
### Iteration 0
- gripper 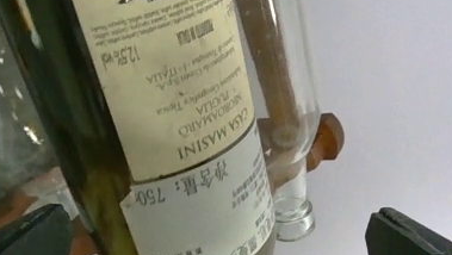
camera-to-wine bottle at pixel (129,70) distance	152 mm
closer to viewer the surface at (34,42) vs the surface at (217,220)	the surface at (34,42)
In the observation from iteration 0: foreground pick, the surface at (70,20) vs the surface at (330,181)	the surface at (70,20)
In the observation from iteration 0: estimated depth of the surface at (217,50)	166 mm

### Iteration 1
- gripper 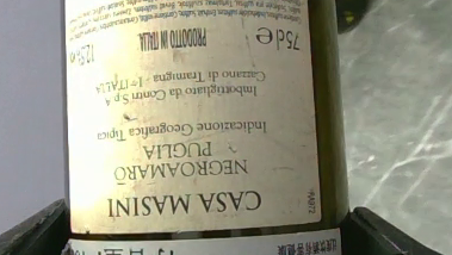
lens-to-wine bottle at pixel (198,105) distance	103 mm

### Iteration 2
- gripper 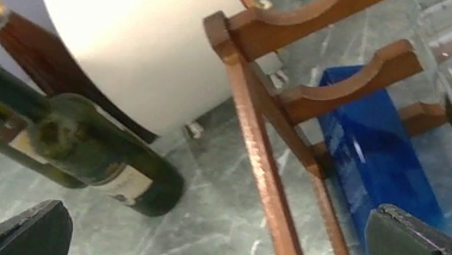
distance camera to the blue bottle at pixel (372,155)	470 mm

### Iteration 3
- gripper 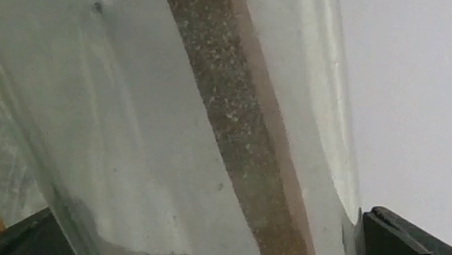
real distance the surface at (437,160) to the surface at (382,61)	80 mm

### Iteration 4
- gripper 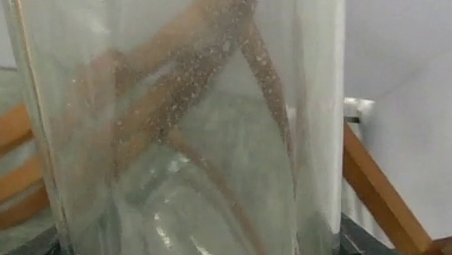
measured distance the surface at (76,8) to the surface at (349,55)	472 mm
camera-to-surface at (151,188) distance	99 mm
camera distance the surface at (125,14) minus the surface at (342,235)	-20 mm

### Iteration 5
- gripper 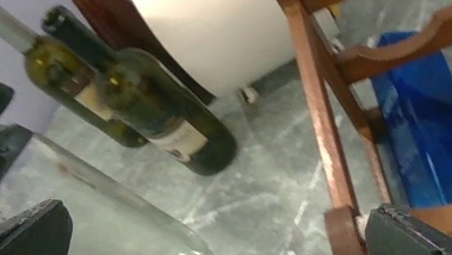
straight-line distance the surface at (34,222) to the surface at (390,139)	446 mm
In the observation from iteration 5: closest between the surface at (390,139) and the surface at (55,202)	the surface at (55,202)
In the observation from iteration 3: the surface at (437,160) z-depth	353 mm
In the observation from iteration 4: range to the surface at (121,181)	99 mm
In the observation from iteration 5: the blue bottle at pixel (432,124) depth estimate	472 mm
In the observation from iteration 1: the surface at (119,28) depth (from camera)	108 mm
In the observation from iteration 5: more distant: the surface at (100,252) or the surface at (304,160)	the surface at (304,160)
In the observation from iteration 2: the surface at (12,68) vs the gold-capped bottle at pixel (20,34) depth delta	347 mm
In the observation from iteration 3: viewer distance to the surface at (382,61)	372 mm
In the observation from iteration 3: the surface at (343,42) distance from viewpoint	385 mm
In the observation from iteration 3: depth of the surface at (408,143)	362 mm
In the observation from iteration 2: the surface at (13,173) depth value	801 mm
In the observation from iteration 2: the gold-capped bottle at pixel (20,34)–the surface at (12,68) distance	378 mm
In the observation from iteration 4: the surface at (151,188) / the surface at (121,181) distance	6 mm
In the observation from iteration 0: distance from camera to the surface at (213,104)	167 mm
